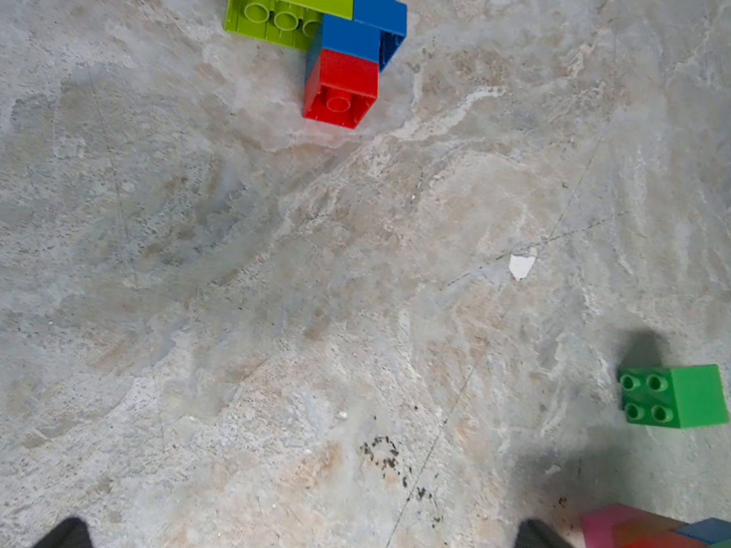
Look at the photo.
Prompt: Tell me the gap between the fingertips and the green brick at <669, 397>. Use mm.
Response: about 266 millimeters

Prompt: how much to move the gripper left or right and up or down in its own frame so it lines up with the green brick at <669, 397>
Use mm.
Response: right: 212 millimeters / down: 84 millimeters

